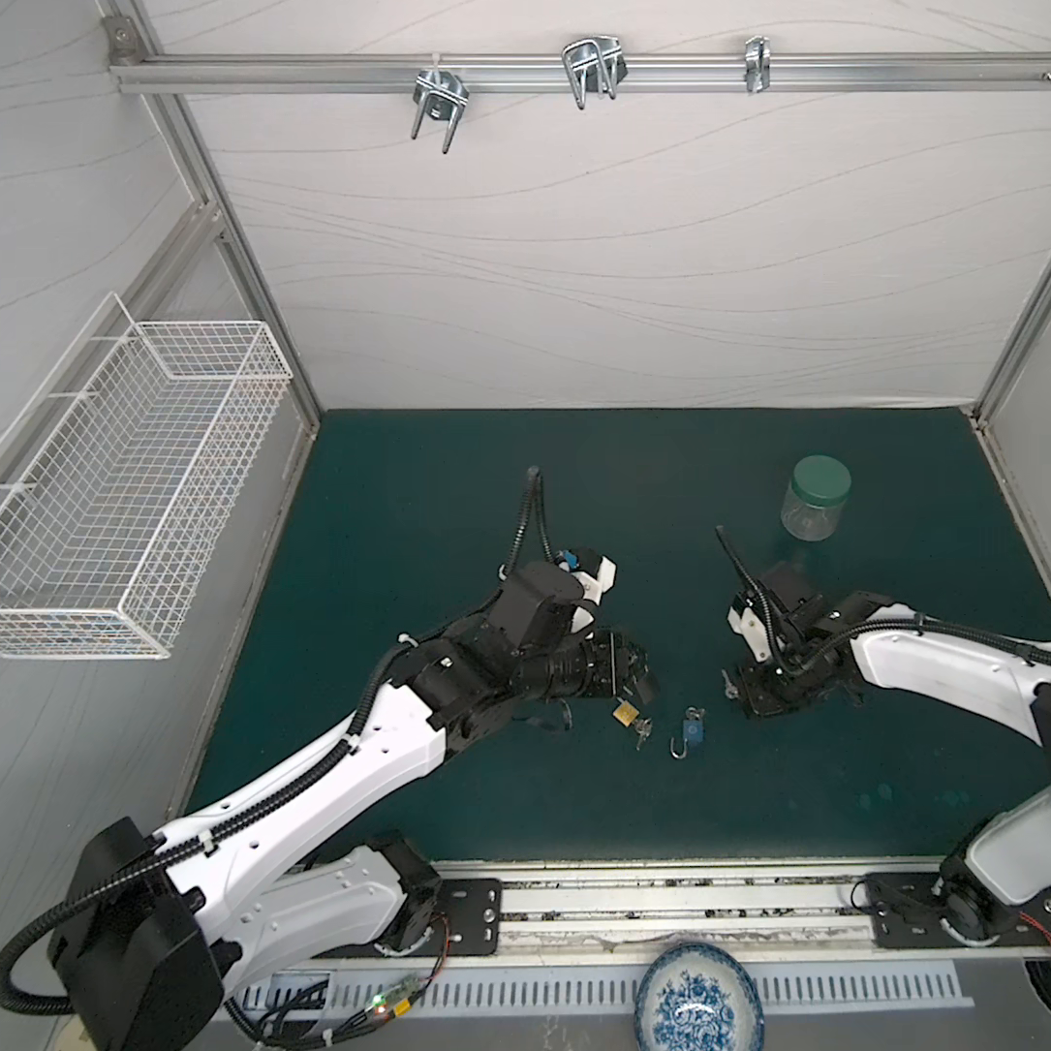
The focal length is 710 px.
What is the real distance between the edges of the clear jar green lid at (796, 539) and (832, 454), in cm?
14.7
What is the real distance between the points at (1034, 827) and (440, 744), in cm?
46.9
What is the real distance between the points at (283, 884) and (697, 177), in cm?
88.4
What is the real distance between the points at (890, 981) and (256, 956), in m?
0.60
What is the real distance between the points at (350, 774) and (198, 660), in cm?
59.4
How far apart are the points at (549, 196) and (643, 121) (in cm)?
16.0
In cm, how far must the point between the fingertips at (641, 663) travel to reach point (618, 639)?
10.6
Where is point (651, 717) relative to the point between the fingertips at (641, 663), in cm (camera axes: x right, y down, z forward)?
1.5, 10.0, 12.1
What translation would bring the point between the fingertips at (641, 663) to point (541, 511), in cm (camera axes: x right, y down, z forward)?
-10.0, -16.7, -6.7
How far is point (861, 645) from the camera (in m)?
0.63
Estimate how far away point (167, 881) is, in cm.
40.7
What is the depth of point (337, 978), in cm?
72.1
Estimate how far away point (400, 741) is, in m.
0.51
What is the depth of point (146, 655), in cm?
60.4
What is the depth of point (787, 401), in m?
1.30
